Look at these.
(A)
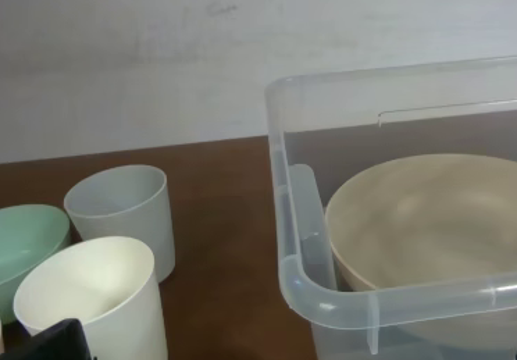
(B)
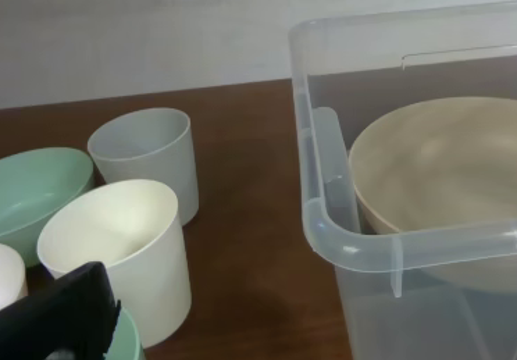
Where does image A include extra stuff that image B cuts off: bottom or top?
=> top
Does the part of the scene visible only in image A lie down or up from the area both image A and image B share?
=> up
